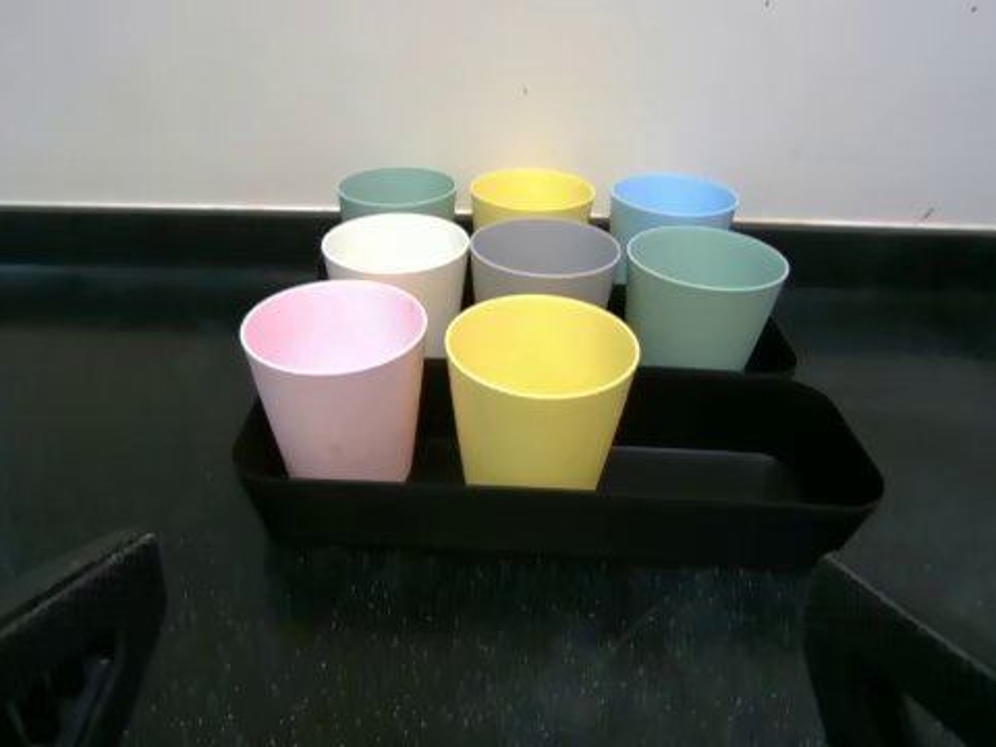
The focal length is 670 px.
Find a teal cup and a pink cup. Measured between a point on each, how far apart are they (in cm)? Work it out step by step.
Teal cup: at (696, 333), depth ≈ 35.5 cm
Pink cup: at (330, 333), depth ≈ 33.9 cm
Gap across the image ≈ 19.0 cm
Depth gap = 35.5 − 33.9 = 1.6 cm
Straight-line distance = √(gap across the image² + depth gap²) = √(19.0² + 1.6²) = 19.1 cm
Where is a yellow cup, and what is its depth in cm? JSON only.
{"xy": [542, 351], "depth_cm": 32.5}
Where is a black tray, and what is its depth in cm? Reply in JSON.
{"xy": [741, 480], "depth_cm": 33.7}
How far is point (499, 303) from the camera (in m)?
0.312
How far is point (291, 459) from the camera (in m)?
0.305
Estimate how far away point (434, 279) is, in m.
0.363
